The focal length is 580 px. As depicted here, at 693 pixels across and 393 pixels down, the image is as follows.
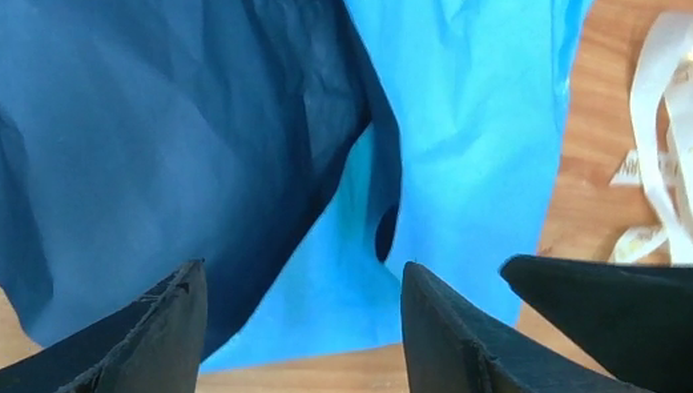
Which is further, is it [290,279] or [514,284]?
[290,279]

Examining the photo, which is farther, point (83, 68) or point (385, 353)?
point (385, 353)

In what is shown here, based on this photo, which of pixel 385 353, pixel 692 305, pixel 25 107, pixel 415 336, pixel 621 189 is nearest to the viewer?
pixel 415 336

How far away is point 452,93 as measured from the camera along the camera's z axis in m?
0.326

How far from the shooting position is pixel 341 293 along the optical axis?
0.310 meters

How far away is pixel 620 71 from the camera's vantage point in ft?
1.390

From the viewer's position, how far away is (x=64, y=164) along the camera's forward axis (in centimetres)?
24.2

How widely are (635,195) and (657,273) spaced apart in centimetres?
25.5

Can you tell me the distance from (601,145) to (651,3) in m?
0.116

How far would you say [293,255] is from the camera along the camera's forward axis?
29.3 centimetres

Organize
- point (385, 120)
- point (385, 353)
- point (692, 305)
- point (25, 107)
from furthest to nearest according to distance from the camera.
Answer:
point (385, 353) > point (385, 120) > point (25, 107) > point (692, 305)

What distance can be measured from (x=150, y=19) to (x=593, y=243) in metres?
0.330

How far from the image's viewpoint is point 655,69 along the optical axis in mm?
419

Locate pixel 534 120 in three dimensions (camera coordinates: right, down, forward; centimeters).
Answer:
(11.0, -4.4, 34.7)

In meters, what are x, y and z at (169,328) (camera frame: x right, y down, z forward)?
(-0.033, 0.025, 0.105)

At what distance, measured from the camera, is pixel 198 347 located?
0.441 feet

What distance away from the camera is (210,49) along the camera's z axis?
27.2 centimetres

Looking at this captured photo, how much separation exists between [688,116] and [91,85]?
403 mm

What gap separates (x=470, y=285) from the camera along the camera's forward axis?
0.350 m

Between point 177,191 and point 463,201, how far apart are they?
16.3 centimetres

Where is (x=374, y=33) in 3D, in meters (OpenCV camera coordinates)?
(0.013, -0.079, 0.282)

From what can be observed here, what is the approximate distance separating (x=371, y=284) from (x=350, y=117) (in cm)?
9.2

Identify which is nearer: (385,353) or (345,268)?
(345,268)
